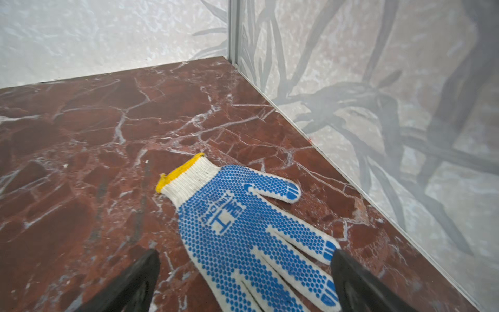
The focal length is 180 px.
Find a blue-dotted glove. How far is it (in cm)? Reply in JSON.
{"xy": [243, 238], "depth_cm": 19.2}
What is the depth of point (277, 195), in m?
0.224
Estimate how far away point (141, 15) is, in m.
0.386
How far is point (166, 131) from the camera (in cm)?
29.3
